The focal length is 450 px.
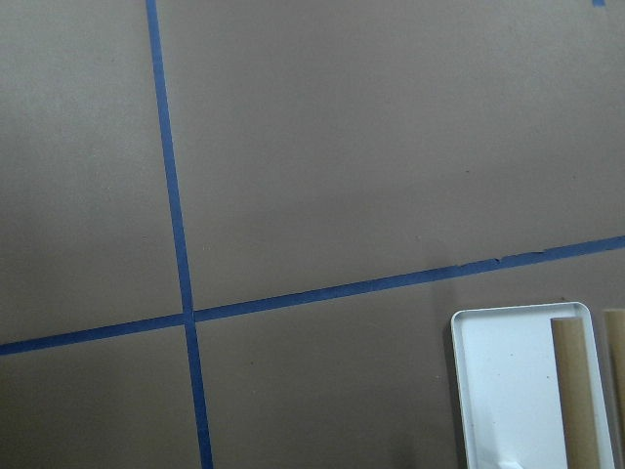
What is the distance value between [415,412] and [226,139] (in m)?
0.29

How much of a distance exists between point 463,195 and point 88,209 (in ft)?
1.11

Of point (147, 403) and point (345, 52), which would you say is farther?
point (345, 52)

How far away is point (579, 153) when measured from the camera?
38.2 centimetres

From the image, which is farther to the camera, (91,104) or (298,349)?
(91,104)

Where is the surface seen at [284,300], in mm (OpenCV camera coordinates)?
(-24, 55, 392)

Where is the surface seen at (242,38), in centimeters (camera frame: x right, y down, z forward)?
(-6.7, -18.8, 43.0)

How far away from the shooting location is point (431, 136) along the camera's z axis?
398mm

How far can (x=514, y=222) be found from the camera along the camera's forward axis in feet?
1.25

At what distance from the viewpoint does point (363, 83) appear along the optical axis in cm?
41.1

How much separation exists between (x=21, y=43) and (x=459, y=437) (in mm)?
550

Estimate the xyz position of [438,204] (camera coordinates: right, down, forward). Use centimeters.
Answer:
(10.8, -2.8, 38.9)

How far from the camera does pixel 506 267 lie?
37.6 cm

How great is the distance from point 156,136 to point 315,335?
0.23m

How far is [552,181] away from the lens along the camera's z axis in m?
0.38

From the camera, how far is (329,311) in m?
0.39

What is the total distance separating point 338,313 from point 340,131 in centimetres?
16.1

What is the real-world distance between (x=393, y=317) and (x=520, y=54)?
25.7 centimetres

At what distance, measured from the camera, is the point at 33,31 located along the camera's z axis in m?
0.46

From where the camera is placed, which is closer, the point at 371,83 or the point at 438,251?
the point at 438,251

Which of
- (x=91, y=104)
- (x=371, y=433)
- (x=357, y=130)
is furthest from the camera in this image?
(x=91, y=104)

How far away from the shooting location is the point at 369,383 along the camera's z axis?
1.229 feet

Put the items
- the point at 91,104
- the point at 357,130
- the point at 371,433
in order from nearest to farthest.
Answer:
the point at 371,433 → the point at 357,130 → the point at 91,104
